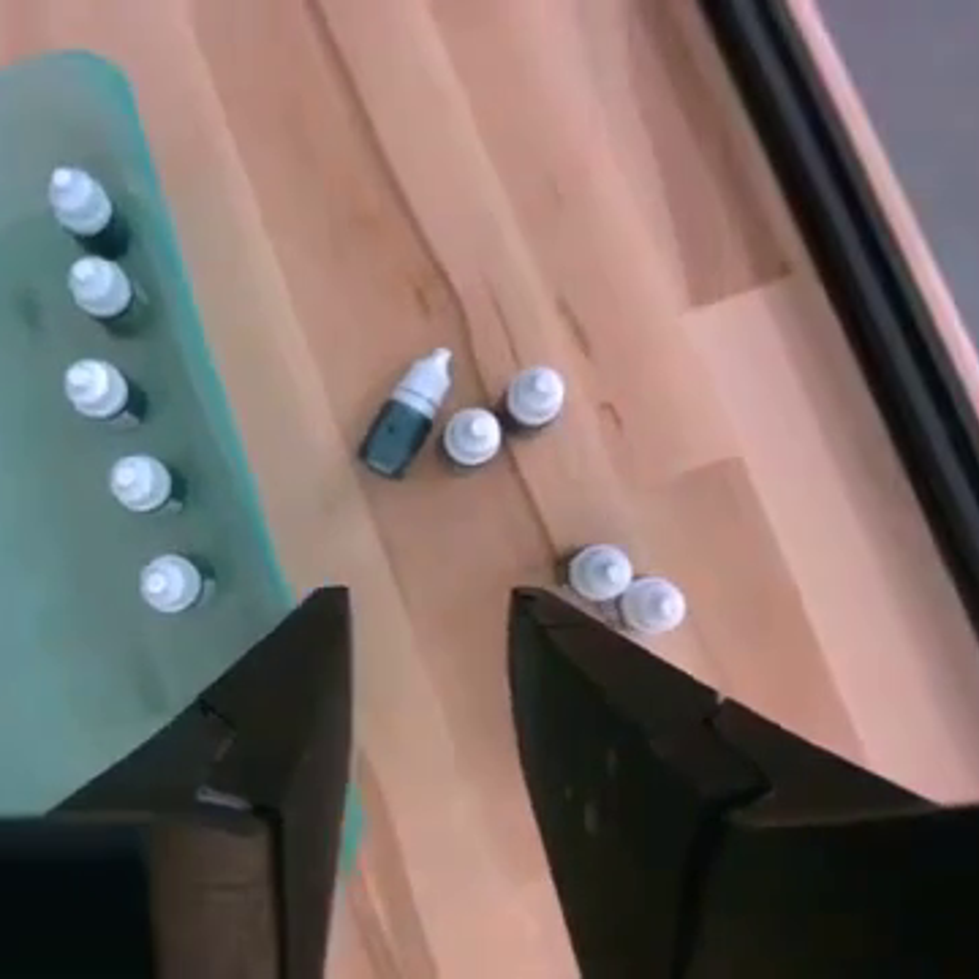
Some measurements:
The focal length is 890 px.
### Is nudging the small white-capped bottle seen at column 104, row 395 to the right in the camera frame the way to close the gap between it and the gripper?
yes

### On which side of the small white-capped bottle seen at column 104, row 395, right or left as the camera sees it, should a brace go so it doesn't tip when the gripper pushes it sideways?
left

